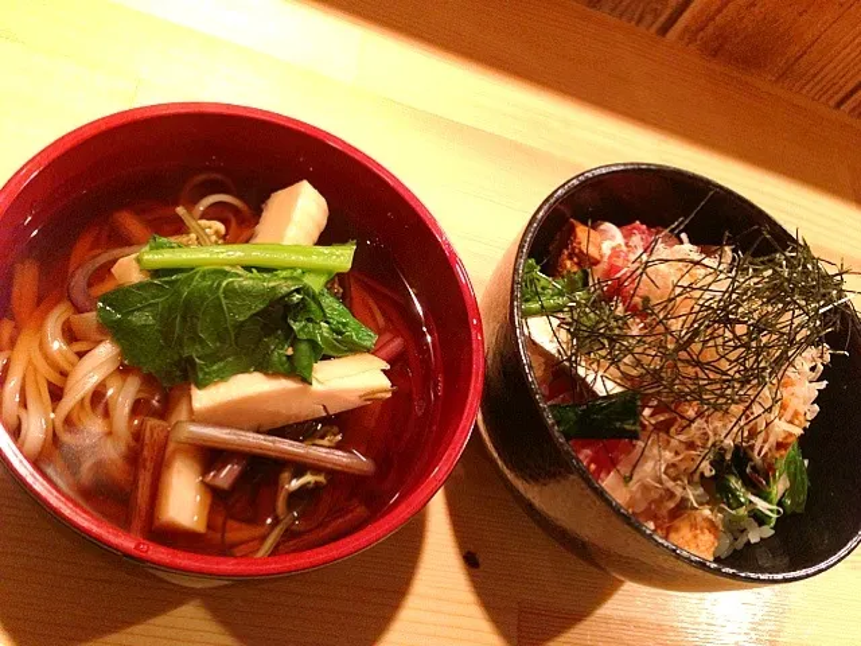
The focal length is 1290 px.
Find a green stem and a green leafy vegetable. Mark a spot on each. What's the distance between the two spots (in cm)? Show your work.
Green stem: pixel (253, 256), depth ≈ 34.2 cm
Green leafy vegetable: pixel (229, 322), depth ≈ 32.9 cm
Difference in the image plane ≈ 1.8 cm
Depth difference = 34.2 − 32.9 = 1.3 cm
Distance = √(difference in the image plane² + depth difference²) = √(1.8² + 1.3²) = 2.2 cm
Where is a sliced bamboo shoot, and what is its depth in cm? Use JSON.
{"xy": [292, 395], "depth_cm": 33.5}
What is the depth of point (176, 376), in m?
0.34
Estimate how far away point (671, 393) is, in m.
0.36
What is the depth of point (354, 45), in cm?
44.7
